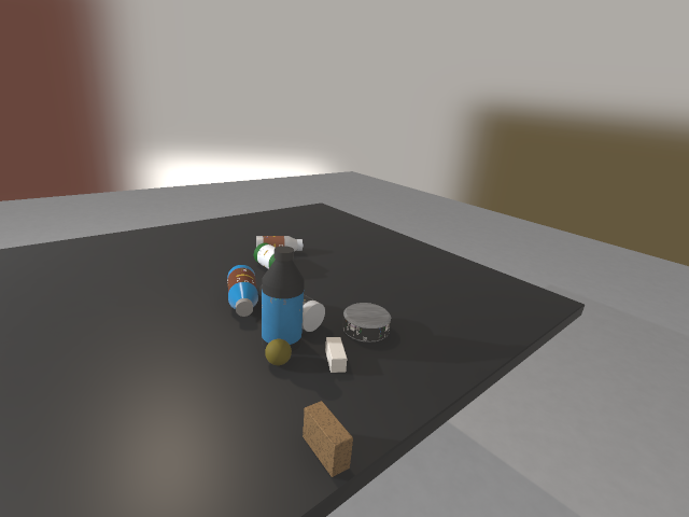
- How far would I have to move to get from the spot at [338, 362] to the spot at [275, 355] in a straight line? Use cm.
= 9.5
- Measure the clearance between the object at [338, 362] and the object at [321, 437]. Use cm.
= 11.3
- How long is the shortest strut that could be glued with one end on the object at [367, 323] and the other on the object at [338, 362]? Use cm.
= 3.9
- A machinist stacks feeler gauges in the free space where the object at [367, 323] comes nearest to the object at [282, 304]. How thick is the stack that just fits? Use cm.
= 7.9
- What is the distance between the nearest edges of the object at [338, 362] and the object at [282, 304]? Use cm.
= 4.3
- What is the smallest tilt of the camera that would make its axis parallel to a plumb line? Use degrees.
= 68
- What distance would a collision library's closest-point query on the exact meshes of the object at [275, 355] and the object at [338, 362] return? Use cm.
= 5.8
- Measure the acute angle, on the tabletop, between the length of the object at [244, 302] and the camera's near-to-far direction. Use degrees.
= 17
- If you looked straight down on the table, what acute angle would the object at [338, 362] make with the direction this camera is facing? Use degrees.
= 13
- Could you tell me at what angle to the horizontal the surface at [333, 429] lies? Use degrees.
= 0
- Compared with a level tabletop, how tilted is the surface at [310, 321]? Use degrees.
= 90
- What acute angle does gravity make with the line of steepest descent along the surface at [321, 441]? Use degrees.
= 0
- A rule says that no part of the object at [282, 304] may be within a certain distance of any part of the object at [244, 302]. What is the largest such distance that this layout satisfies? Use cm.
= 4.8
